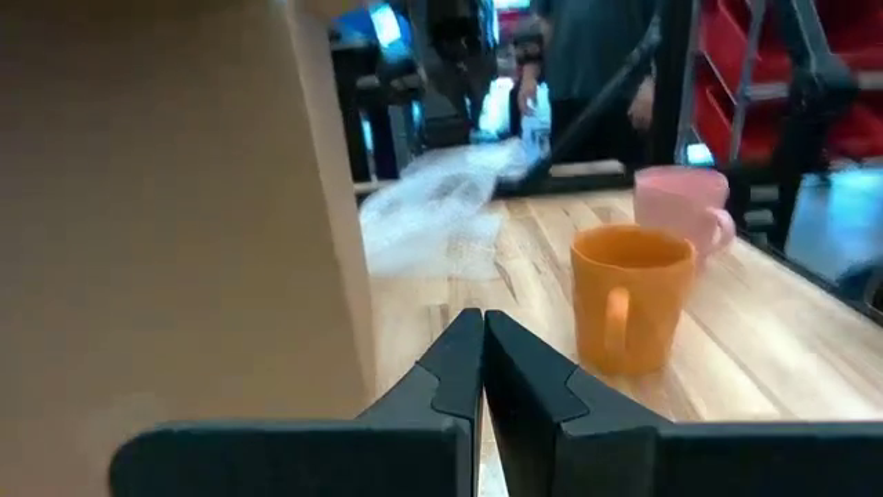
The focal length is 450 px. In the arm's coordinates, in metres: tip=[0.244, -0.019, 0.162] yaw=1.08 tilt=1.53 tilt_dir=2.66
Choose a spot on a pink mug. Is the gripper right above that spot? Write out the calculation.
Pink mug: pixel (669, 211)
Where the gripper would land: below the image
Offset right in the image ≈ 0.208 m
Offset up in the image ≈ 0.341 m
Image right, in the arm's axes = (cos(yaw), sin(yaw)) = (cos(1.08), sin(1.08)) = (0.471, 0.882)
Image up, in the arm's axes = (-sin(yaw), cos(yaw)) = (-0.882, 0.471)
Move = offset right · image right + offset up · image up = 0.208 · (0.471, 0.882) + 0.341 · (-0.882, 0.471) = (-0.203, 0.344) m
Target = tip + move = (0.244, -0.019) + (-0.203, 0.344) = (0.041, 0.325) m
Length of the move = √((-0.203)² + 0.344²) = 0.399 m
Lined up (within 0.02 m)? 0.399 ≥ 0.02, so no
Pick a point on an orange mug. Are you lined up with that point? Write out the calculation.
Orange mug: pixel (624, 285)
Where the gripper would land: below the image
Offset right in the image ≈ 0.102 m
Offset up in the image ≈ 0.179 m
Image right, in the arm's axes = (cos(yaw), sin(yaw)) = (cos(1.08), sin(1.08)) = (0.471, 0.882)
Image up, in the arm's axes = (-sin(yaw), cos(yaw)) = (-0.882, 0.471)
Move = offset right · image right + offset up · image up = 0.102 · (0.471, 0.882) + 0.179 · (-0.882, 0.471) = (-0.110, 0.174) m
Target = tip + move = (0.244, -0.019) + (-0.110, 0.174) = (0.134, 0.155) m
Length of the move = √((-0.110)² + 0.174²) = 0.206 m
Lined up (within 0.02 m)? 0.206 ≥ 0.02, so no
